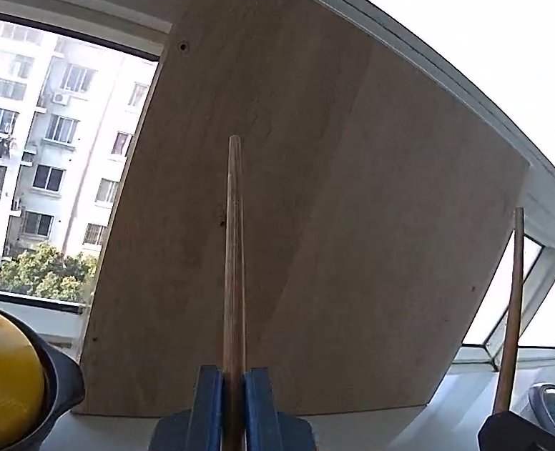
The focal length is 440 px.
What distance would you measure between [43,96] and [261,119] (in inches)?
8.06

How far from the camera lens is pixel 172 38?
0.295m

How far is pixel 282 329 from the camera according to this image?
0.430 m

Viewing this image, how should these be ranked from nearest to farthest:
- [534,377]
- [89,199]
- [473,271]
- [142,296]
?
1. [142,296]
2. [89,199]
3. [473,271]
4. [534,377]

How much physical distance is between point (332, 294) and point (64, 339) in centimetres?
28.5

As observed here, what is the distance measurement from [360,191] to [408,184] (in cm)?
6.9

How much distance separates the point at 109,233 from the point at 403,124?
29.6 cm

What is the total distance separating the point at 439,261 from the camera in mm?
526

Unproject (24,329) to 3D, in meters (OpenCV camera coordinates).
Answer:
(-0.201, 0.081, 0.304)

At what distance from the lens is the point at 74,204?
417 millimetres

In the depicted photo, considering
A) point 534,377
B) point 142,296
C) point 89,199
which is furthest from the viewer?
point 534,377

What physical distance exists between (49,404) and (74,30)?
0.301m

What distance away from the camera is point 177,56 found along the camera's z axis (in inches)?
11.87

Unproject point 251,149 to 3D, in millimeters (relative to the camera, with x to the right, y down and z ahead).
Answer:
(-20, -61, 351)

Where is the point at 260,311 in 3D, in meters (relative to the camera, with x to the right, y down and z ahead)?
(-0.015, 0.081, 0.410)

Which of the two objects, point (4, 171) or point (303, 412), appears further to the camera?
point (303, 412)

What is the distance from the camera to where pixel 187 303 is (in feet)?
1.207

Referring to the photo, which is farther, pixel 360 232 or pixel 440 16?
pixel 440 16

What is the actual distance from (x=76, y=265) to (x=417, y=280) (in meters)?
0.395

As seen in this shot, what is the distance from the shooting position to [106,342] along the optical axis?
0.339 m

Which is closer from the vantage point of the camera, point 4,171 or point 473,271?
point 4,171

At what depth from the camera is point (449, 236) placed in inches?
20.53

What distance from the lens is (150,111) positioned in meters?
0.304
